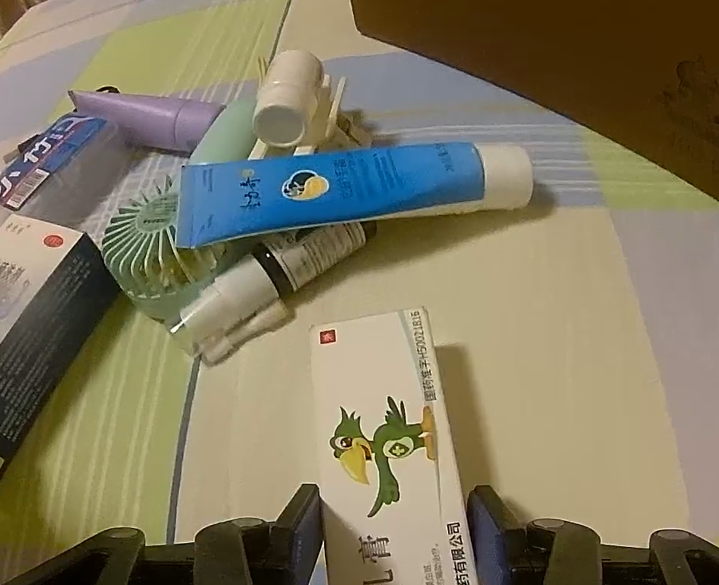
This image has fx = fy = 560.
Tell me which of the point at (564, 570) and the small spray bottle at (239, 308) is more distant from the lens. The small spray bottle at (239, 308)
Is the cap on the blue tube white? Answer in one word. Yes
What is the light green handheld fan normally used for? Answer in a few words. blowing cool air
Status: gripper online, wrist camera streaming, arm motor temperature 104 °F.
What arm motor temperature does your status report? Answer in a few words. 104 °F
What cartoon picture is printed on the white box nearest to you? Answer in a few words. a green bird
